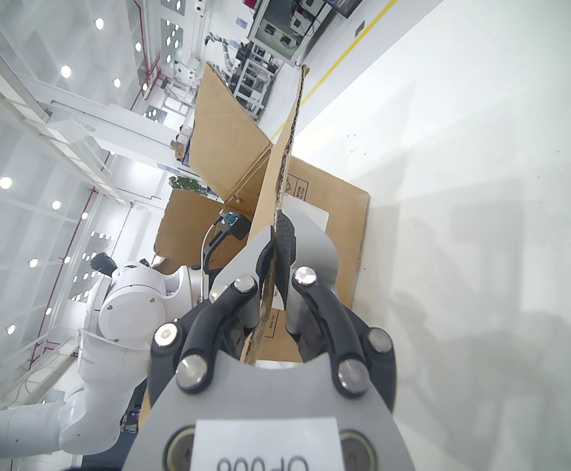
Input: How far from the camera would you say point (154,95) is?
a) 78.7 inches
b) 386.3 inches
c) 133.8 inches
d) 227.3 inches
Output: d) 227.3 inches
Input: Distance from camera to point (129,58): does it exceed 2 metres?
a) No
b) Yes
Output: b) Yes
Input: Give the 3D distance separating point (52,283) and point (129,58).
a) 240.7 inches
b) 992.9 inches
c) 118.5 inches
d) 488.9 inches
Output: a) 240.7 inches
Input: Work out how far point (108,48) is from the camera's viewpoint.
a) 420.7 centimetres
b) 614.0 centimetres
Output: a) 420.7 centimetres
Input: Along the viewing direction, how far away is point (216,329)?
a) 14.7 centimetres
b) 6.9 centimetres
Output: b) 6.9 centimetres
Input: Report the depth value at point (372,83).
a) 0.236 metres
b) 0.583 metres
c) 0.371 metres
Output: c) 0.371 metres
